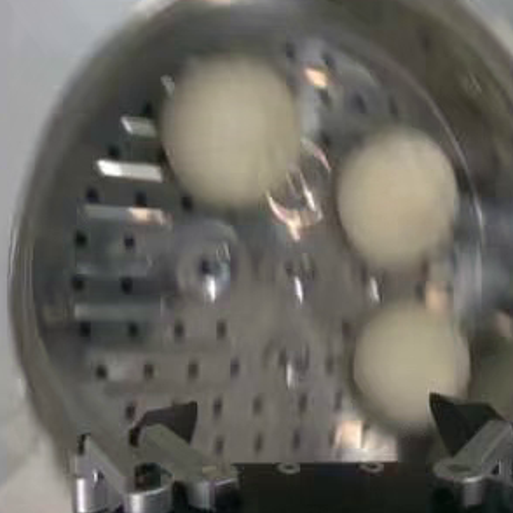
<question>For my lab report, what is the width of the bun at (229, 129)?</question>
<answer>0.071 m</answer>
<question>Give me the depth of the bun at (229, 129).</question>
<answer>0.276 m</answer>
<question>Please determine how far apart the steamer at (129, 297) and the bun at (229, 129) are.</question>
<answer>0.104 m</answer>
